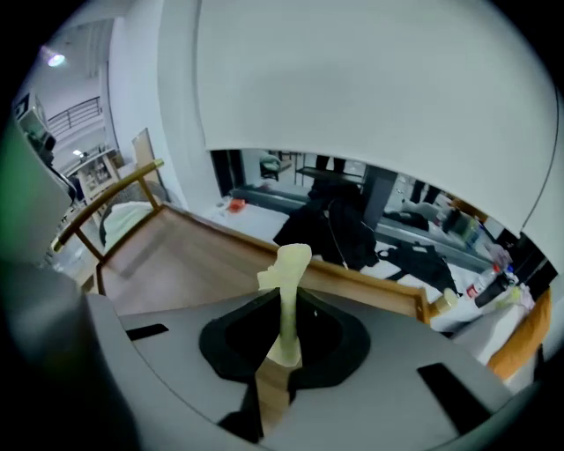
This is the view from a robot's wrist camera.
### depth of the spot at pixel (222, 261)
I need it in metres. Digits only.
0.200

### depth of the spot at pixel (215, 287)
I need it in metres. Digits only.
0.167

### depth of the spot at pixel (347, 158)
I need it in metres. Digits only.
0.393

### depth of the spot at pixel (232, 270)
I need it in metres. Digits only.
0.187

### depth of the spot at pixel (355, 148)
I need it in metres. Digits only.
0.363

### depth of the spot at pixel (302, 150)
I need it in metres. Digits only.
0.441

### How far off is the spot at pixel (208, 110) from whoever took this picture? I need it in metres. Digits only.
0.490

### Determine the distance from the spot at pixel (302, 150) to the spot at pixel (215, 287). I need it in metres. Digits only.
0.478

